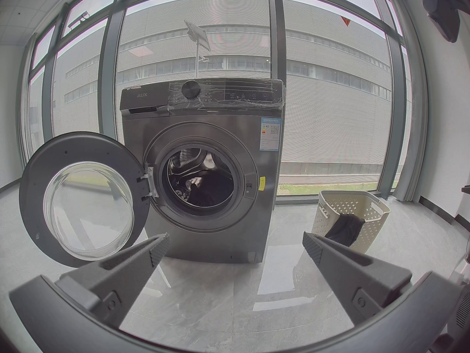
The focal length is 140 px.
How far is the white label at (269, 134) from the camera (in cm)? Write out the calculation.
Real span ≈ 11.0 cm
Endpoints: (269, 150), (271, 117)
Span in the image = √((271 − 269)² + (150 − 117)²) = 33 px
Depth = focal length × real span / span in the image = 140 × 11.0 / 33 = 46.7 cm
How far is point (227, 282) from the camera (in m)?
0.549
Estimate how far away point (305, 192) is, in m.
1.256
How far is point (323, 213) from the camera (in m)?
0.614
